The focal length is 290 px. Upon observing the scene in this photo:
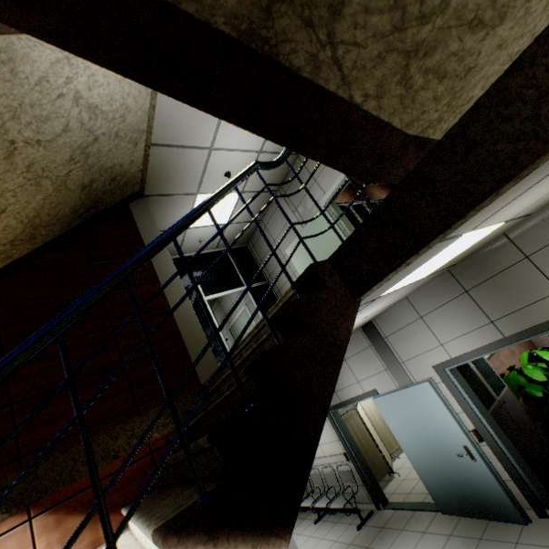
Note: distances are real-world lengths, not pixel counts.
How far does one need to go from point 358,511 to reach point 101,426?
5698 mm

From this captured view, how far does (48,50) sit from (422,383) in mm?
5898

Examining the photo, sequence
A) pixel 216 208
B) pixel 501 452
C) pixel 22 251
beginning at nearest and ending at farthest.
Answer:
pixel 22 251 < pixel 501 452 < pixel 216 208

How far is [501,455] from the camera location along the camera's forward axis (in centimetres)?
414

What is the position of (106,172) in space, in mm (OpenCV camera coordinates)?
(-2168, -1319, 3757)

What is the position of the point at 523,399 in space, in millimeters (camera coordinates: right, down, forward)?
(4838, 2428, 5692)

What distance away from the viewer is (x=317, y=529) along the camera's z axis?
6.86 metres

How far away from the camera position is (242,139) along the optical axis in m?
4.96

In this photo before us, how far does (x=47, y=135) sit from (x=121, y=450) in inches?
124

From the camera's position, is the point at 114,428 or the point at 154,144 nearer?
the point at 114,428

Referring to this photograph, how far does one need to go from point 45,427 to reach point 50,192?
242cm

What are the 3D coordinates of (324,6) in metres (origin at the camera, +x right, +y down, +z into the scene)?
(0.13, -0.70, 0.76)

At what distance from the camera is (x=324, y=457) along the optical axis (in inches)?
287

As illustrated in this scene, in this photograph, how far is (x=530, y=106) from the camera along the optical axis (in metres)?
0.95

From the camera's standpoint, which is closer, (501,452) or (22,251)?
(22,251)

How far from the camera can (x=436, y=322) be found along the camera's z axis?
4504mm

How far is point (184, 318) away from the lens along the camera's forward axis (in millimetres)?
4029

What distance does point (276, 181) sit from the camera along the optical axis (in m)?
6.39

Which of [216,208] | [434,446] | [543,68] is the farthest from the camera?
[216,208]

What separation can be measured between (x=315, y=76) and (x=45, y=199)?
11.5ft

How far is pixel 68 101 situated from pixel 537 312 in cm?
555

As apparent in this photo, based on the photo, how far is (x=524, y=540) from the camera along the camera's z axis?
12.3ft

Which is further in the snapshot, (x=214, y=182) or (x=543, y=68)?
(x=214, y=182)
